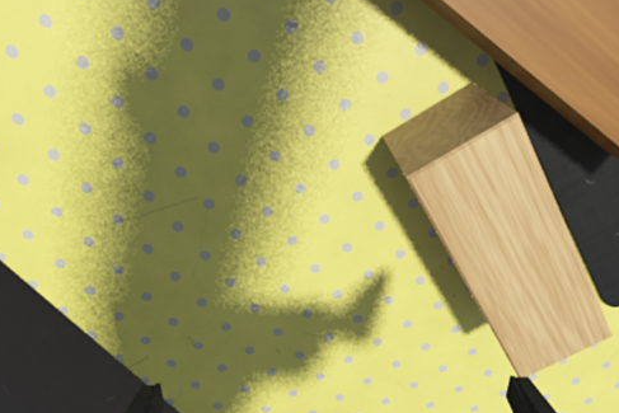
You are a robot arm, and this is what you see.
(1) how about the block seen at <501, 226>, up or down from the gripper axis in the gripper cam?
Solution: Up.
(2) Q: how far are the fingertips from the block seen at <561, 9> in mm?
Solution: ~136 mm.
(3) How far forward along the tool axis does the block seen at <501, 226> sit relative to the gripper's fingertips in mm?
Solution: ~62 mm.
(4) What lateral correction lines the TCP up with the block seen at <501, 226> in mm?
Solution: 63 mm to the right.
(5) Quick sanity check: is the surface at <90, 186> closer than 60 mm to the end effector tips?
Solution: No.
(6) For a straight-on approach to the surface at <101, 220>, what lateral and vertical repositioning does the gripper need first in mm?
Solution: 100 mm to the left, then 2 mm up.
(7) In gripper-forward terms, how far away is the surface at <101, 220> from the tips in mm?
Solution: ~111 mm.
